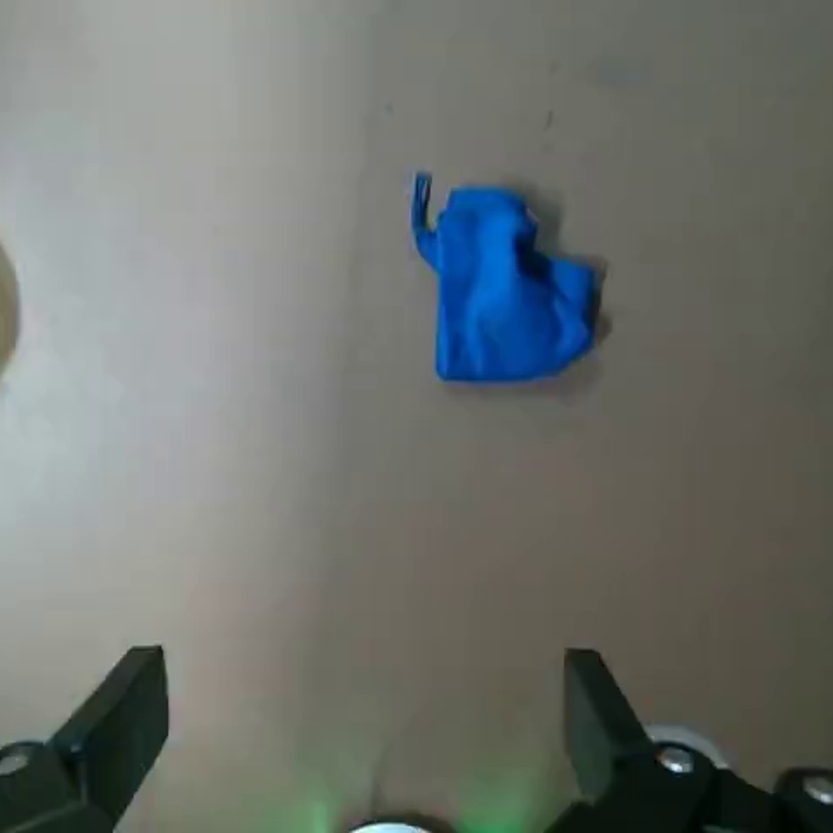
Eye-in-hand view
> Find: distance between gripper tips and the blue cloth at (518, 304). [centimeters]
38.0
